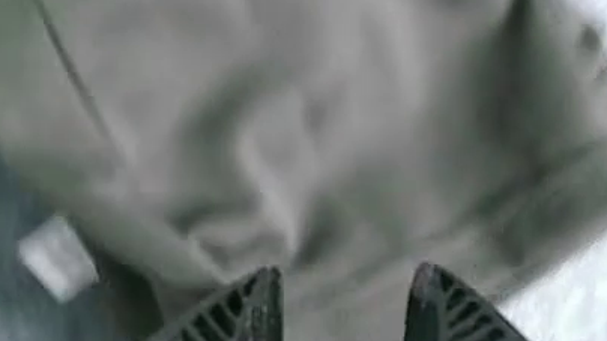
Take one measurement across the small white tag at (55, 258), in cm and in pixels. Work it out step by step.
Physical span ≈ 2.0 cm
Edges: (36, 229), (78, 293)
Span in the image = √((78 - 36)² + (293 - 229)²) = 77 px
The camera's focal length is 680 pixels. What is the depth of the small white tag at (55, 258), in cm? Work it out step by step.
Depth = focal length × physical span / span in the image = 680 × 2.0 / 77 = 17.7 cm
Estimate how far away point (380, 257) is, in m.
0.199
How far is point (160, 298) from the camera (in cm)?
17.4
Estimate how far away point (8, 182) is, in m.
0.181
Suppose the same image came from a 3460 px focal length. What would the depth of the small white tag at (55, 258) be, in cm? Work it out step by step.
Depth = focal length × physical span / span in the image = 3460 × 2.0 / 77 = 89.9 cm
